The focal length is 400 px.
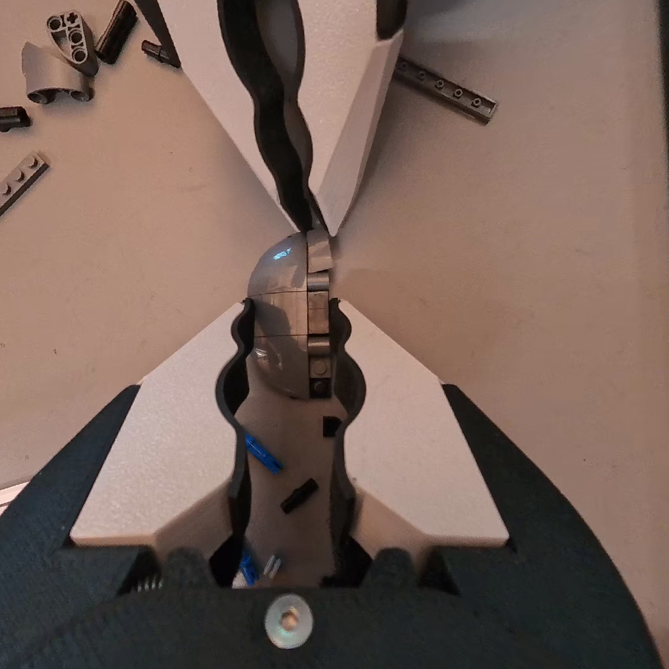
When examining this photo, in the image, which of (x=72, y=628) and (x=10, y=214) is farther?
(x=10, y=214)

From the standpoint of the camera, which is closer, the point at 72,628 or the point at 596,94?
the point at 72,628

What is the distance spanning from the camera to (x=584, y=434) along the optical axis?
0.16 meters

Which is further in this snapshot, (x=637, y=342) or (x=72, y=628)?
(x=637, y=342)

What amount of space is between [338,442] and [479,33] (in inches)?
7.01

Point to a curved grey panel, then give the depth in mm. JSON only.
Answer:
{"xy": [50, 75], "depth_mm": 153}

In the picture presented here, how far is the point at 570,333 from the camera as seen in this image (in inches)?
6.41

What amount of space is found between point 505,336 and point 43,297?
0.19 m

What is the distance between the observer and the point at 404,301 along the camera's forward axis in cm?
16.2

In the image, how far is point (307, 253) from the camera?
152 millimetres

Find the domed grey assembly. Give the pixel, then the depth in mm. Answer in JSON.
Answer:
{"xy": [282, 283], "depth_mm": 151}

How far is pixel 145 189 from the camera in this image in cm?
16.1

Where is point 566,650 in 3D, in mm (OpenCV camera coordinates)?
(29, 40, 52)

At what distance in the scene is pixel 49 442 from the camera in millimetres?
151

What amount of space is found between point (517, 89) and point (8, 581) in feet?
0.70

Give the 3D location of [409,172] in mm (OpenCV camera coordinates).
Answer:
(28, -64, 166)

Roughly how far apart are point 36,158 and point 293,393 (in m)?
0.15

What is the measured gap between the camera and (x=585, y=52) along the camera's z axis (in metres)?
0.17

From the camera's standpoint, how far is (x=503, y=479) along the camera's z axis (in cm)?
7.4
